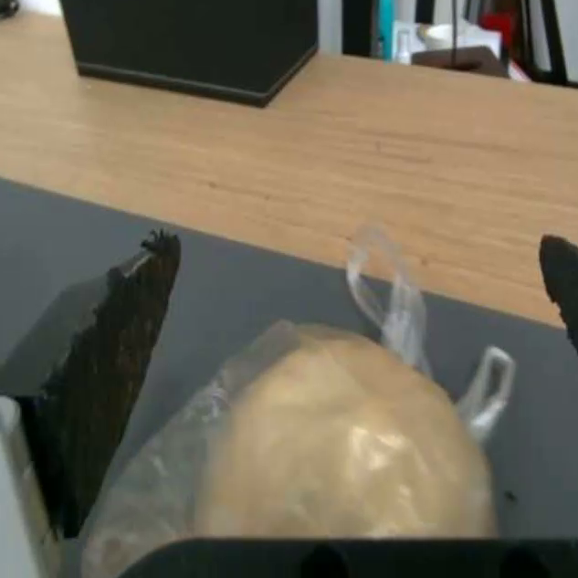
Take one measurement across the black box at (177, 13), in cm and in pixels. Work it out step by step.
Actual size ≈ 23.1 cm
Edges: (63, 13), (316, 13)
Size in pixels = 316 − 63 = 253 px
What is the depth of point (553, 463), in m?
0.152
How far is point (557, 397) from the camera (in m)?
0.169
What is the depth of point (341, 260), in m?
0.227
